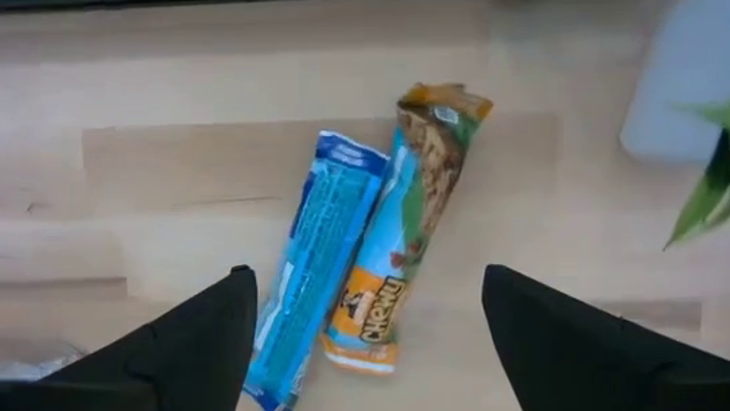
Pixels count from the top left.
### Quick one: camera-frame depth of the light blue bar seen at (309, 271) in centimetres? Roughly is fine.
19 centimeters.

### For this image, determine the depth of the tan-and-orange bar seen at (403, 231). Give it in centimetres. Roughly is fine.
18 centimeters.

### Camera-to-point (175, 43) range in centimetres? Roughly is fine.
19 centimeters.

